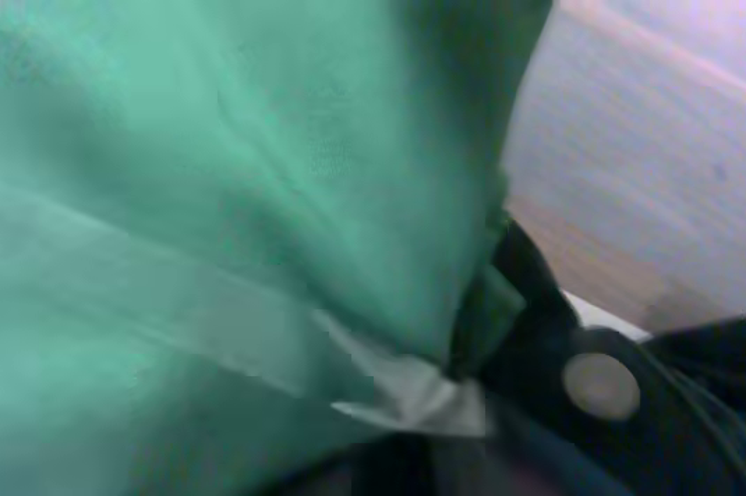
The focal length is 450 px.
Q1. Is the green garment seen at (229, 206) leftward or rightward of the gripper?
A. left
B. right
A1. A

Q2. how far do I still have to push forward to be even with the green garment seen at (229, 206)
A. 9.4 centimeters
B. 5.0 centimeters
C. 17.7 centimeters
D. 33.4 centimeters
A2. A

